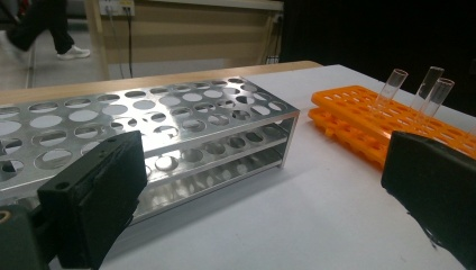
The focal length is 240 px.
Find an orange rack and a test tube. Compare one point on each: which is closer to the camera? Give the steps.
Orange rack: pixel (360, 128), depth ~ 30.3 cm
Test tube: pixel (395, 80), depth ~ 26.9 cm
Comparison: 26.9 < 30.3
Closer: test tube
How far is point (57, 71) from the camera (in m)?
2.062
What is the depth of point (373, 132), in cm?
29.0
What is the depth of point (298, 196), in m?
0.248
